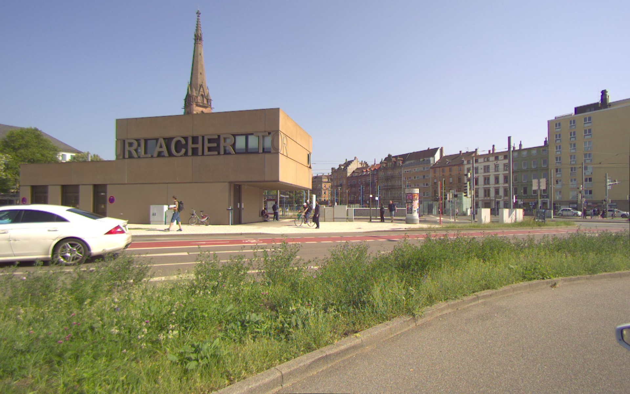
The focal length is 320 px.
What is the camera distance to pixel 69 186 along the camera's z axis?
82.9ft

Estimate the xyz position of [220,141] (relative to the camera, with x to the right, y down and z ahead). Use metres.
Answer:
(-6.60, -3.79, 22.10)

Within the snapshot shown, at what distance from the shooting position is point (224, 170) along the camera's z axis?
22.0m

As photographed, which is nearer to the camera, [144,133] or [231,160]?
[231,160]

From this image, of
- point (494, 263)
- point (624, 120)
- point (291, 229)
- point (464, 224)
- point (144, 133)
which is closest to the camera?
point (494, 263)

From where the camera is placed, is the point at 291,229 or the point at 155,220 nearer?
the point at 291,229

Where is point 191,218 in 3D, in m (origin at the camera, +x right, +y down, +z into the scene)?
(-8.75, 1.30, 22.46)

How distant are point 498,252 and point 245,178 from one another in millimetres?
17265

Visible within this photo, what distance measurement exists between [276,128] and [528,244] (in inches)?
656

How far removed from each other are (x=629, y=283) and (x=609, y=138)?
8873cm

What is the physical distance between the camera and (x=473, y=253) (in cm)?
714

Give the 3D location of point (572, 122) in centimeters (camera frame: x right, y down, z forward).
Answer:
(6081, -1745, 7696)

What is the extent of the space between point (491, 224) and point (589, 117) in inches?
2970

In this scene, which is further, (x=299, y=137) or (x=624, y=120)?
(x=624, y=120)

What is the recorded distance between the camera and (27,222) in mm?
7410

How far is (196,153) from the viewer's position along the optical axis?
2251cm

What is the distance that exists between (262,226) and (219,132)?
729cm

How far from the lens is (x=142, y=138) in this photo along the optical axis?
23.8m

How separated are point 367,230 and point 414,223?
7604 millimetres

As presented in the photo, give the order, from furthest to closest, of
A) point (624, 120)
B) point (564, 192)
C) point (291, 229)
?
1. point (564, 192)
2. point (624, 120)
3. point (291, 229)

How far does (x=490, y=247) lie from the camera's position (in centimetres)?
755

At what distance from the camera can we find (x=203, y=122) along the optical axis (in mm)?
22405

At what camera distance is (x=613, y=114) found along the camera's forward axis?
7058cm
